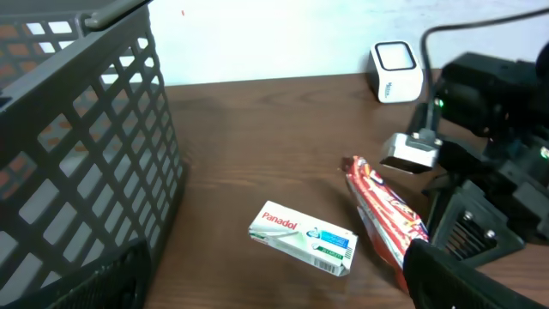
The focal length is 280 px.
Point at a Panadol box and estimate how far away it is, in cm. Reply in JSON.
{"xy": [303, 239], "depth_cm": 33.7}
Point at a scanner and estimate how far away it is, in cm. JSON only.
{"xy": [397, 70], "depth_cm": 55.0}
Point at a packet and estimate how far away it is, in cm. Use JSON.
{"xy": [384, 215], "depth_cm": 26.3}
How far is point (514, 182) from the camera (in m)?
0.209
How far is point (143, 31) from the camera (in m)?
0.265
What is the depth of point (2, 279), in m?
0.138
